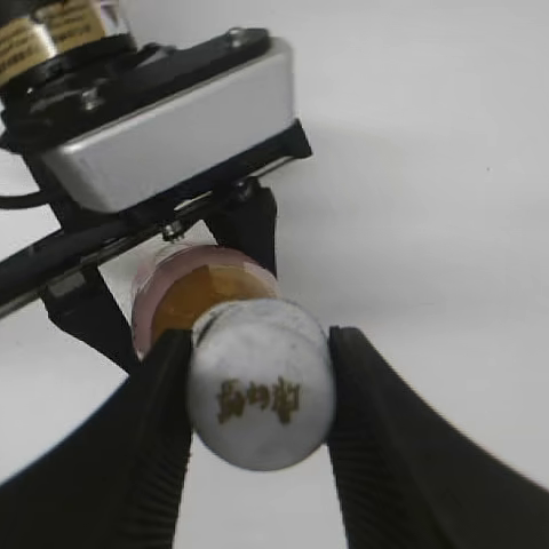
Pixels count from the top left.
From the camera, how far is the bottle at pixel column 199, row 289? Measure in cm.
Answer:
around 18.8 centimeters
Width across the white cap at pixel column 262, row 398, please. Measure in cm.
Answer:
around 2.6 centimeters
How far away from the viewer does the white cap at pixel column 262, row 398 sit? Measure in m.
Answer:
around 0.096 meters
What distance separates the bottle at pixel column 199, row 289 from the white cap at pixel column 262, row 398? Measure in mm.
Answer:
around 95 millimeters
